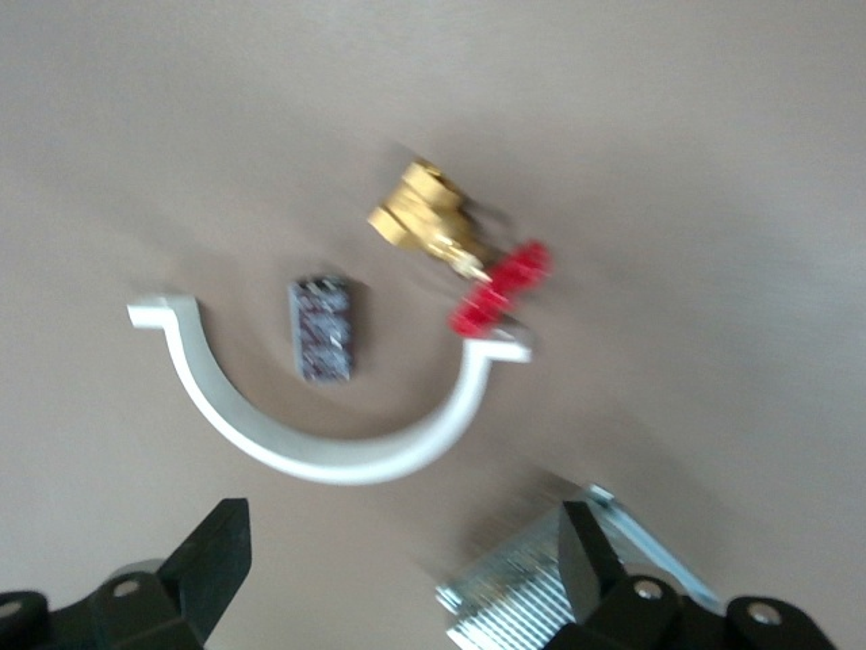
Tip to tip, the dark chip measures about two inches.
The dark chip is roughly one inch across.
The red-handled valve is at a depth of nine inches.
